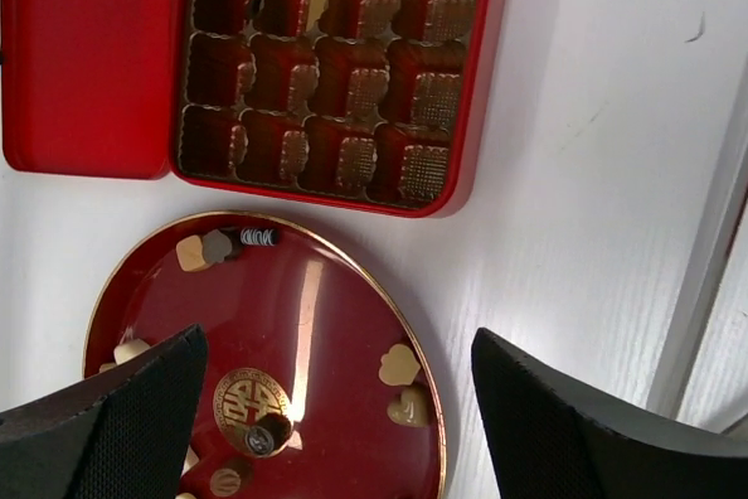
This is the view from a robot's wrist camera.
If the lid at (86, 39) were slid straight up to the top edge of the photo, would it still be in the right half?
no
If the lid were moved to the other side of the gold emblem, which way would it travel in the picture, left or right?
right
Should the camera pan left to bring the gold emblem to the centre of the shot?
yes
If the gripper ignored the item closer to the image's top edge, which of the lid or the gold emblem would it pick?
the gold emblem
